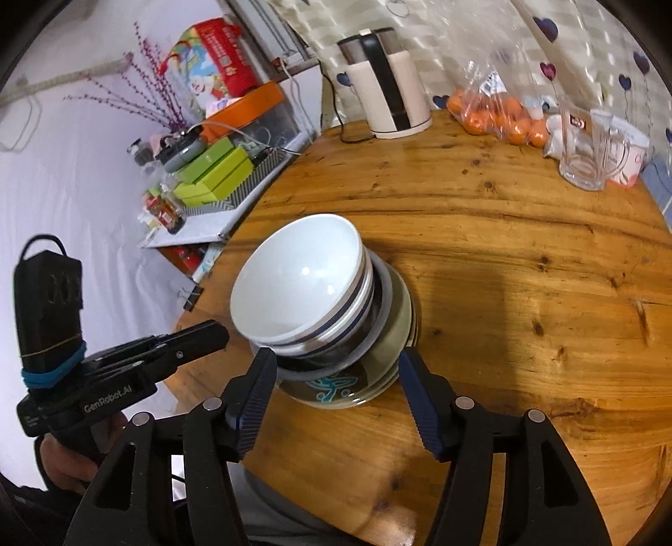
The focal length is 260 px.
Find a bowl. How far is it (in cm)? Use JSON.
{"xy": [299, 279], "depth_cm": 21.6}
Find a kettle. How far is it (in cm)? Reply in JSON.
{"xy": [381, 71], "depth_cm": 31.0}
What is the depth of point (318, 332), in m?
0.152
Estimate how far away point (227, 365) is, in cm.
29.4
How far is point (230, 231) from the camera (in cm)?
55.7
